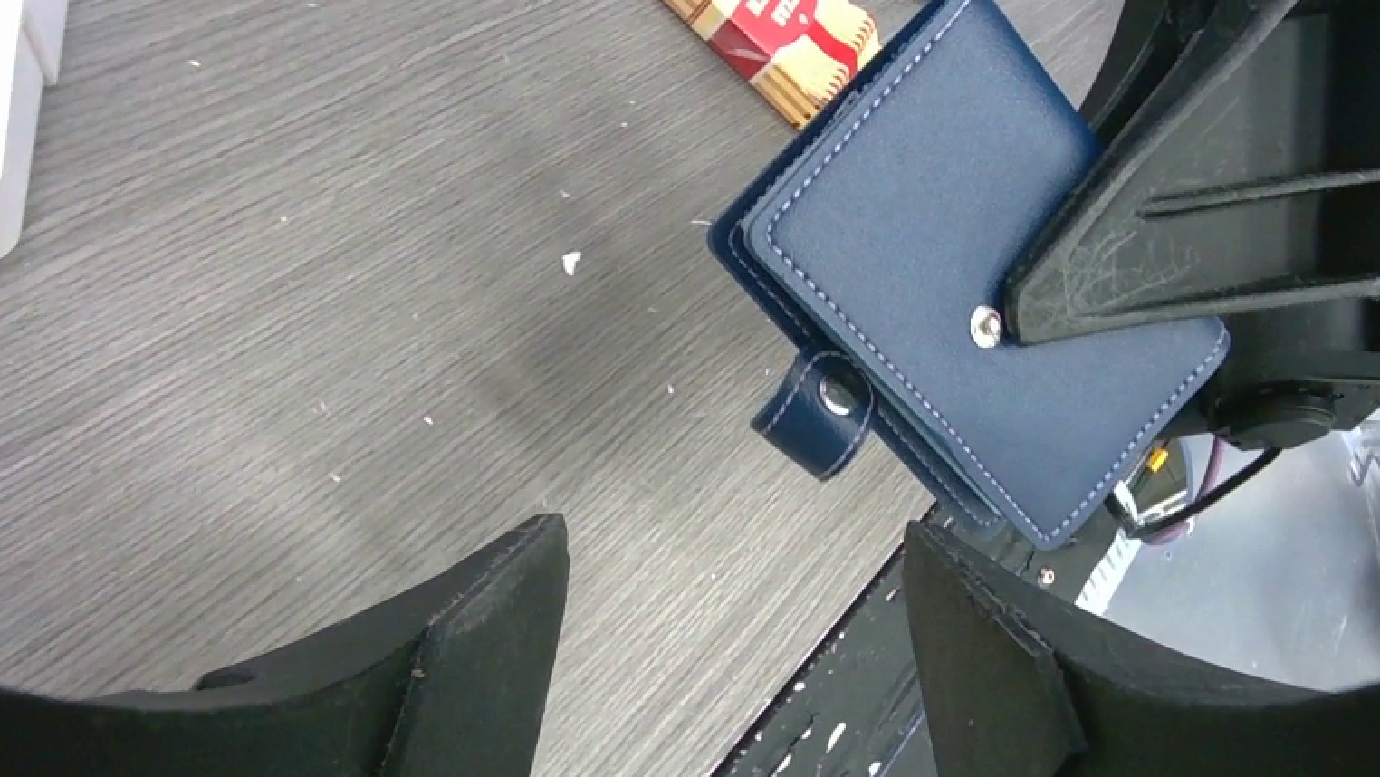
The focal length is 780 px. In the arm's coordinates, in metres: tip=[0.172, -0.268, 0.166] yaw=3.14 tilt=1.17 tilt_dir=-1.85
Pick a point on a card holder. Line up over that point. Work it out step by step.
Card holder: at (872, 239)
Going straight down, the gripper lands at: (505, 567)
Offset right in the picture ≈ 0.019 m
Offset up in the picture ≈ 0.057 m
Picture right, in the arm's axes = (cos(yaw), sin(yaw)) = (cos(3.14), sin(3.14)) = (-1.000, 0.002)
Picture up, in the arm's axes = (-sin(yaw), cos(yaw)) = (-0.002, -1.000)
Move = offset right × picture right + offset up × picture up = 0.019 × (-1.000, 0.002) + 0.057 × (-0.002, -1.000) = (-0.019, -0.057) m
Target = tip + move = (0.172, -0.268) + (-0.019, -0.057) = (0.153, -0.325) m
Distance to move = √((-0.019)² + (-0.057)²) = 0.060 m
Lined up already (within 0.02 m)? 0.060 ≥ 0.02, so no
